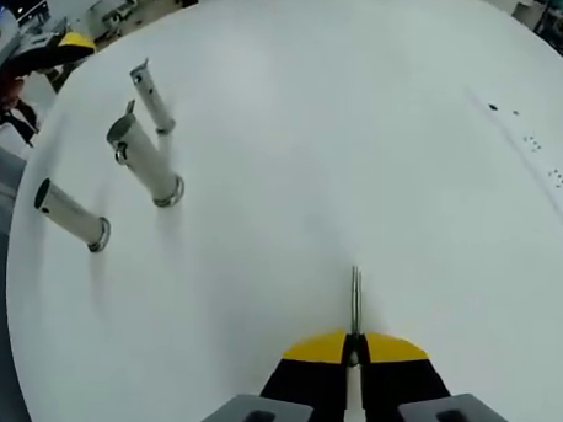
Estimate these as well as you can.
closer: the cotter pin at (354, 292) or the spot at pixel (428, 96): the cotter pin at (354, 292)
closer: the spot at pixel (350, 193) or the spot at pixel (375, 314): the spot at pixel (375, 314)
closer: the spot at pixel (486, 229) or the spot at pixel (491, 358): the spot at pixel (491, 358)
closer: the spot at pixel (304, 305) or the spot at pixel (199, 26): the spot at pixel (304, 305)
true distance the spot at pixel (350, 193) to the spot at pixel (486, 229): 9.5cm
